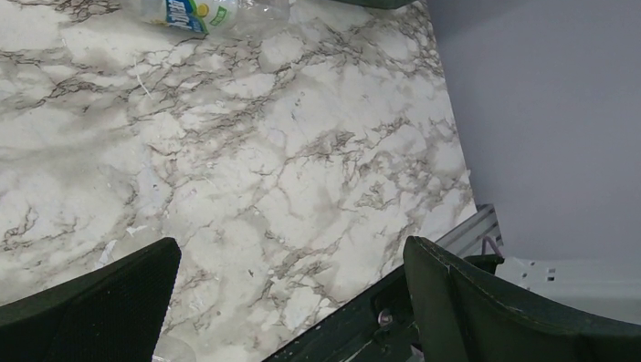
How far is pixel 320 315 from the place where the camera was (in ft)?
1.564

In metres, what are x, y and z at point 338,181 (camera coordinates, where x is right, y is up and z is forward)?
(0.023, 0.000, 0.529)

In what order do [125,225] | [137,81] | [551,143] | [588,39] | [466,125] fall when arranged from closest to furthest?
[125,225] < [137,81] < [588,39] < [551,143] < [466,125]

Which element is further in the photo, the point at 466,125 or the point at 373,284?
the point at 466,125

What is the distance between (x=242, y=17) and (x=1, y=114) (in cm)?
22.2

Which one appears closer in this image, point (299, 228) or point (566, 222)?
point (299, 228)

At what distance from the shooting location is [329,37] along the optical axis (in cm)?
55.3

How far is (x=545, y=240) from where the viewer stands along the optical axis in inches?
29.92

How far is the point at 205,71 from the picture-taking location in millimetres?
415

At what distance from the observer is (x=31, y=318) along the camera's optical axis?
0.071 m

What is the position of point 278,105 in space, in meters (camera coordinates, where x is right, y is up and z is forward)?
(-0.051, 0.090, 0.475)

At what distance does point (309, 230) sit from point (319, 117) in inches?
5.84

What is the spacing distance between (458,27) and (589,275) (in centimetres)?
52.5

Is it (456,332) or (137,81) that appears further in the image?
(137,81)

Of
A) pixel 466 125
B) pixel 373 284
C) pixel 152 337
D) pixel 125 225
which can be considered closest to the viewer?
pixel 152 337

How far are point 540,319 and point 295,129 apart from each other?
1.417 ft

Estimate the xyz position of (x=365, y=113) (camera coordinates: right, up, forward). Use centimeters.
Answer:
(6.6, 9.9, 58.6)

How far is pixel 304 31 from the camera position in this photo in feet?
1.714

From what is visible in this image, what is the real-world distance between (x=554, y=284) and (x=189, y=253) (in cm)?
38.7

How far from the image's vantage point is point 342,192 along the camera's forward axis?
532 mm

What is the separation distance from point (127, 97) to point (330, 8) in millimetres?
325

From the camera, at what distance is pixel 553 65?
0.677 metres

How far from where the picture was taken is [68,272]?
0.305m
